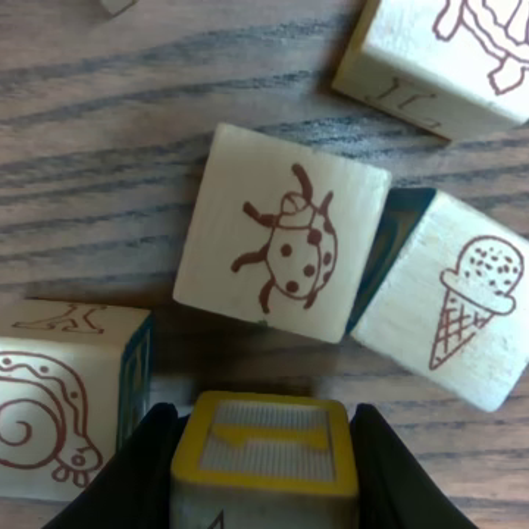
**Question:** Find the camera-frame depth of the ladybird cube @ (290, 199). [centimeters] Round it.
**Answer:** 8 centimeters

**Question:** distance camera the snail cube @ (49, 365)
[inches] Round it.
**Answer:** 3 inches

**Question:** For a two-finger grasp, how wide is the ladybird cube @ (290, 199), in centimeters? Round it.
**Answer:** 3 centimeters

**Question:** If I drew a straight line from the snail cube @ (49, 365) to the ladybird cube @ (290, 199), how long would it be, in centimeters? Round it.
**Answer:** 5 centimeters

